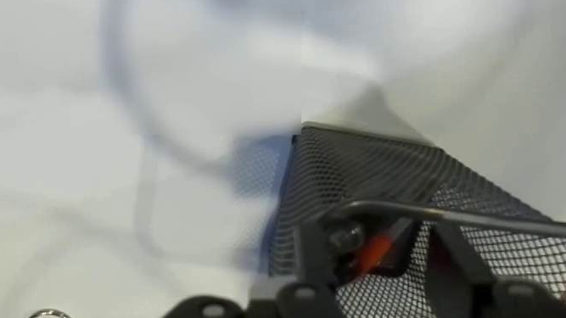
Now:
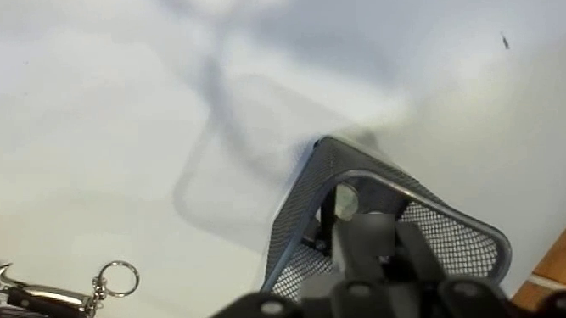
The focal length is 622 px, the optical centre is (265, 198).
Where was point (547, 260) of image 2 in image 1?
hidden
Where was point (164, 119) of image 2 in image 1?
[82, 123]
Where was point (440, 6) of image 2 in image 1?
out of view
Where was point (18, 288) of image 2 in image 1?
out of view
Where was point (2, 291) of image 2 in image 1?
out of view
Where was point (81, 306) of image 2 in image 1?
out of view
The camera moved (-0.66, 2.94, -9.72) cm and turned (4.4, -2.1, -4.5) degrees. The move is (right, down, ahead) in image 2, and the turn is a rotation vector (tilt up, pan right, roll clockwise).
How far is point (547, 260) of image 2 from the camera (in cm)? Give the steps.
Match in image 1: hidden, so can't triangulate
Depth: about 126.6 cm
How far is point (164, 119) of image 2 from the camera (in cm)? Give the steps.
Match in image 1: (82, 123)
Lens distortion: small
Corrected for the turn = (82, 123) rotated by (-4.4, 2.1, 4.5) degrees = (112, 159)
Disparity in x = 112 - 164 = -52 px
Pixels from centre = 112 - 265 = -153 px
Depth = (focal length * move right - pixels from centre * move ahead) / disparity = (622 * (-0.66) - (-153) * (-9.72)) / (-52) = (-410.52 - 1487.16) / (-52) = -1897.68 / (-52) = 36.5 cm
